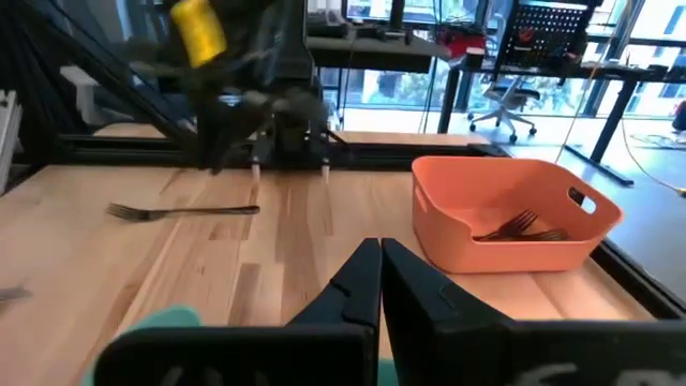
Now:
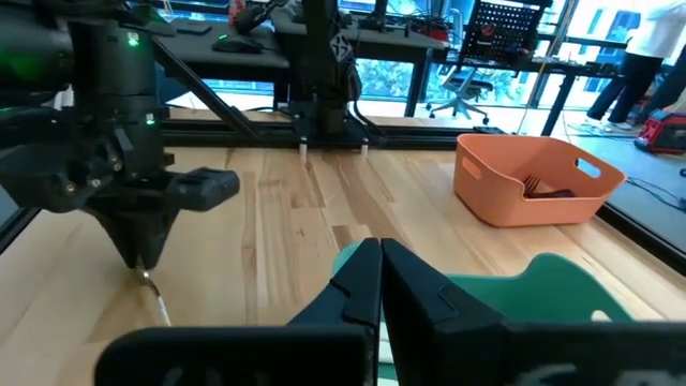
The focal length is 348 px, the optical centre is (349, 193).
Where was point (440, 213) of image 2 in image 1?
hidden
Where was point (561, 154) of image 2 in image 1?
[551, 182]
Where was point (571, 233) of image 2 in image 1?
[548, 284]
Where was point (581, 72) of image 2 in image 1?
[644, 77]
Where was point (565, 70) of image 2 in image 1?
[621, 75]
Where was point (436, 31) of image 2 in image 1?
[470, 38]
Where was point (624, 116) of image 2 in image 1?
out of view
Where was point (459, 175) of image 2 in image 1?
[415, 205]
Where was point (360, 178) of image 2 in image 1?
[306, 205]
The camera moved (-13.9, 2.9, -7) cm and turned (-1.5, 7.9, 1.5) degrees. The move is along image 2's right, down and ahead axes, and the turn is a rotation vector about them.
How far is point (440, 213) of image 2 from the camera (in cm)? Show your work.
Same point in image 1: hidden, so can't triangulate
Depth: about 47.1 cm
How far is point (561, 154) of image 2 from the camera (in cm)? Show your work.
Same point in image 1: (551, 182)
Lens distortion: small
Without the rotation = (551, 182) rotated by (1.5, -7.9, -1.5) degrees = (491, 170)
Shift in x = 491 - 561 = -70 px
Pixels from centre = 491 - 349 = 142 px
Depth = (focal length * move right - pixels from centre * move ahead) / shift = (348 * (-13.9) - 142 * (-7)) / (-70) = (-4837.2 - (-994)) / (-70) = -3843.2 / (-70) = 54.9 cm
